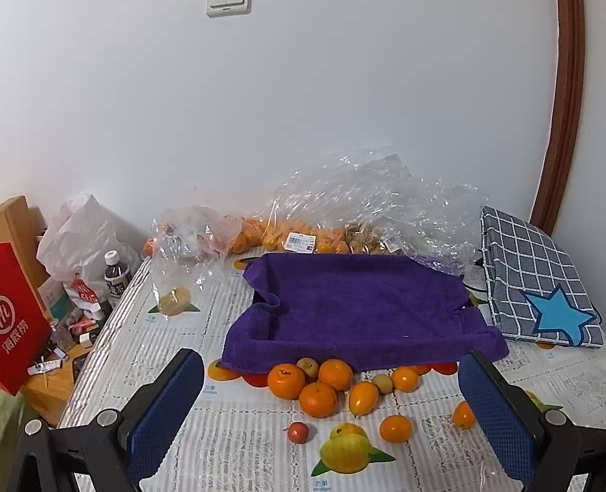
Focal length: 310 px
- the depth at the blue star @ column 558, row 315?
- 0.387 m
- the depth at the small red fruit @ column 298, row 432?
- 0.274 m
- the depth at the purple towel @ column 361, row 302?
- 0.472 m
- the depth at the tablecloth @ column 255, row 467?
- 0.246 m
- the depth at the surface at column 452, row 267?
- 0.490 m
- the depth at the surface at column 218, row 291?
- 0.498 m
